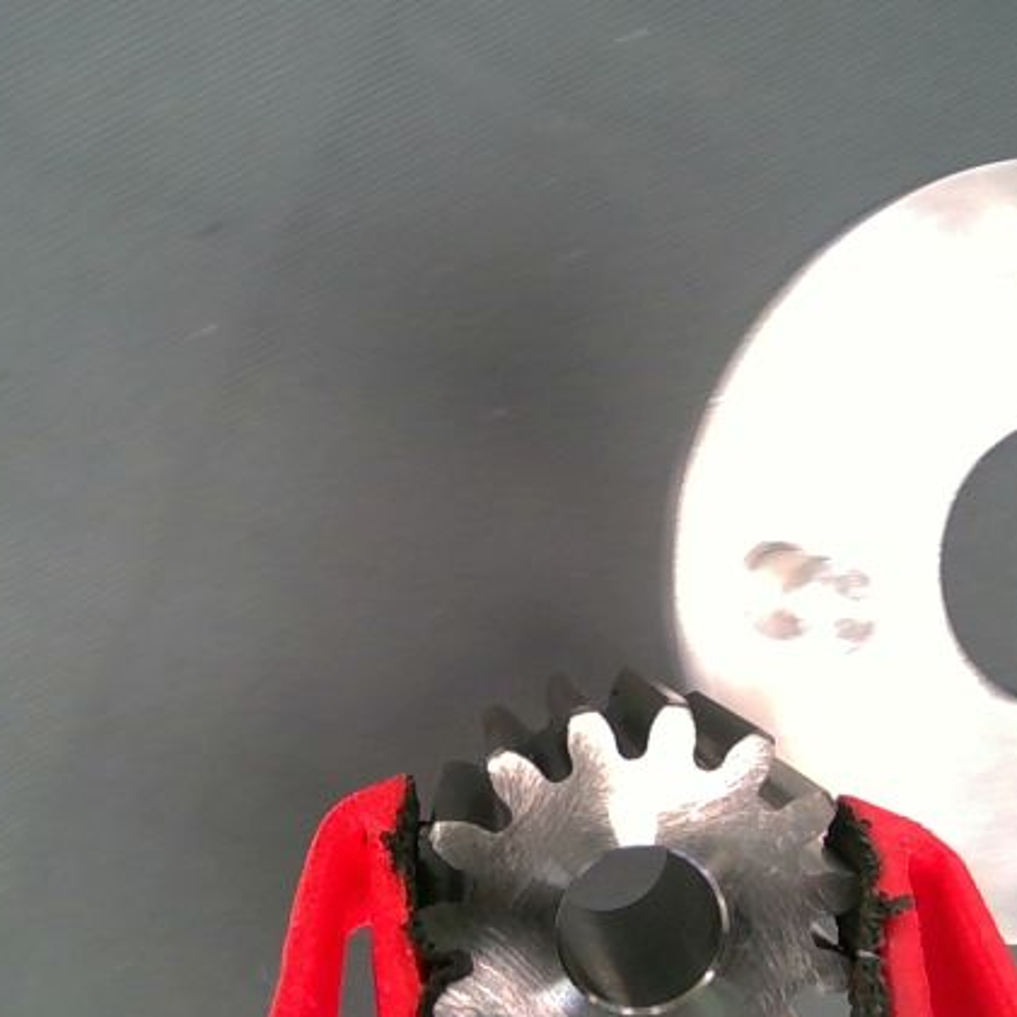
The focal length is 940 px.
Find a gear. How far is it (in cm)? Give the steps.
Location: (643, 923)
Edges: (464, 897), (832, 930)
Span in pixels = sqrt((832 - 464)^2 + (930 - 897)^2) = 369 px
Physical span: about 3.5 cm
Distance = focal length * physical span / span in pixels = 940 * 3.5 / 369 = 8.9 cm
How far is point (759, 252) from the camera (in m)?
0.155
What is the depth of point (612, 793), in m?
0.084
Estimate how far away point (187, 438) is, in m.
0.143
